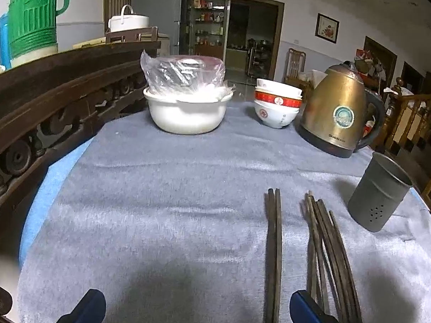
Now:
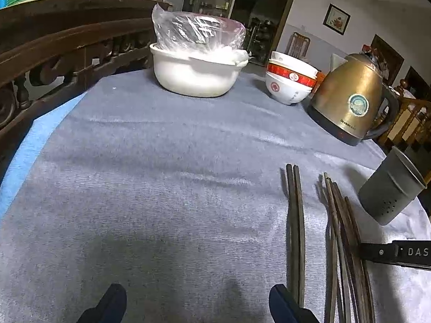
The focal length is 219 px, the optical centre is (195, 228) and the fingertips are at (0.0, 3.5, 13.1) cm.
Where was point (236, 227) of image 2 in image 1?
[217, 249]
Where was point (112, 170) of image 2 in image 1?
[115, 209]
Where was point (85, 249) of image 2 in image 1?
[95, 273]
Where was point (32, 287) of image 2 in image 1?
[54, 303]
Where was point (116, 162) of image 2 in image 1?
[118, 202]
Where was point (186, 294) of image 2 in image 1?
[173, 307]
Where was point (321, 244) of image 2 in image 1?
[302, 258]
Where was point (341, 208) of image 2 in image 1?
[325, 223]
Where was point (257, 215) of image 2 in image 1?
[237, 238]
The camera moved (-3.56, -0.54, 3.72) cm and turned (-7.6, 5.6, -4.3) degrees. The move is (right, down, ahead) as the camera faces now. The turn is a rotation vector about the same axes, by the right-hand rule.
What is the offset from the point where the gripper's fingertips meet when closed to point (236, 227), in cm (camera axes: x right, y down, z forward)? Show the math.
In image 1: (217, 249)
Lens distortion: small
Without the rotation = (217, 249) rotated by (7.6, -5.6, 4.3) degrees = (195, 221)
Parallax in x = 195 − 236 = -41 px
Pixels from centre = 195 − 195 = 0 px
Depth = (focal length × move right − pixels from centre × move ahead) ÷ parallax = (219 × (-3.56) − 0 × 3.72) ÷ (-41) = (-779.64 − 0) ÷ (-41) = -779.64 ÷ (-41) = 19.0 cm
Right of the camera = (x − centre x) × depth ÷ focal length = (236 − 195) × 19.0 ÷ 219 = 3.6 cm
Down from the camera = (y − centre y) × depth ÷ focal length = (227 − 228) × 19.0 ÷ 219 = -0.1 cm
From the fingertips = (right, down, depth) − fingertips = (3.6, -0.1, 19.0) − (0.0, 3.5, 13.1) = (3.6, -3.6, 5.9) cm
Would the fingertips close on that exact spot? no
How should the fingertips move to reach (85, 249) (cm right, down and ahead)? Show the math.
In image 1: (95, 273)
Lens distortion: too large to triangulate
Depth by eye ≈ 15.3 cm
Right of the camera ≈ -8.5 cm
Down from the camera ≈ 1.6 cm
From the fingertips = (right, down, depth) − fingertips = (-8.5, 1.6, 15.3) − (0.0, 3.5, 13.1) = (-8.5, -1.9, 2.2) cm
Would the fingertips close on that exact spot? no
